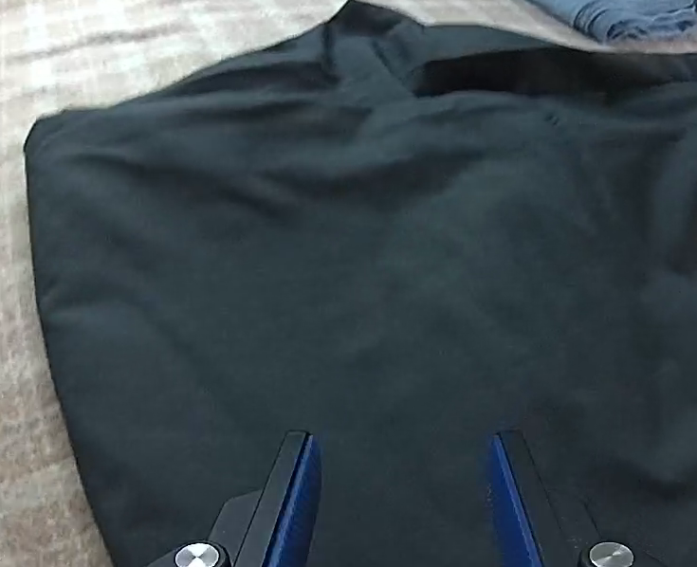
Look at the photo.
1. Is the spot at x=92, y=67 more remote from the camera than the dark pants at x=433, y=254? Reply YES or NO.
YES
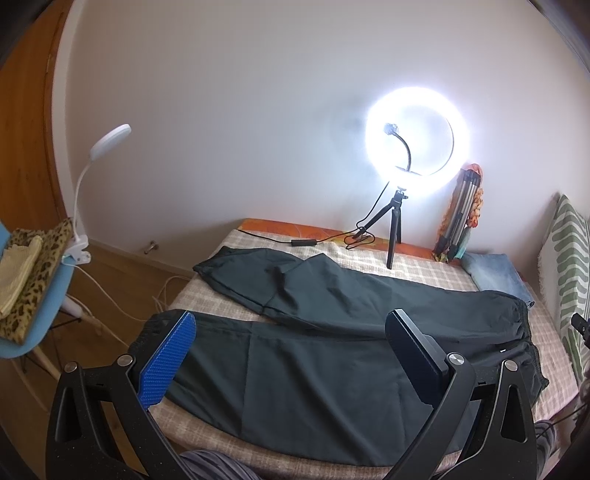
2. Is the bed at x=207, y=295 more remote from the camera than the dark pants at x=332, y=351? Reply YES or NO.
YES
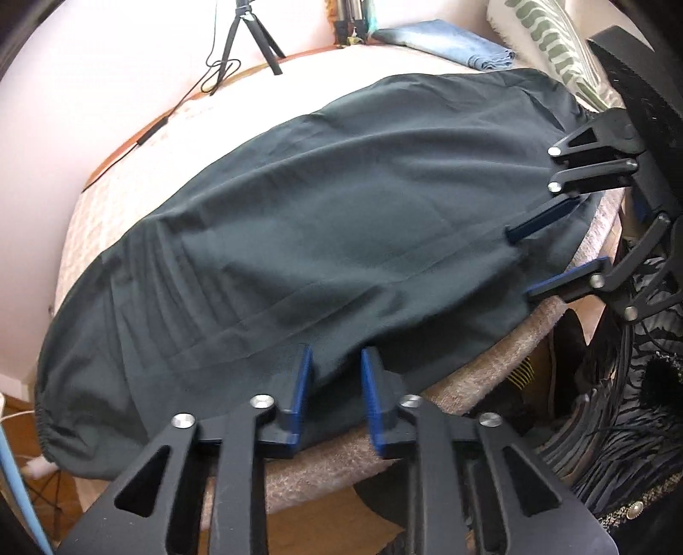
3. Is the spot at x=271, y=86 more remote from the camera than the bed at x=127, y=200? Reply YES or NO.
YES
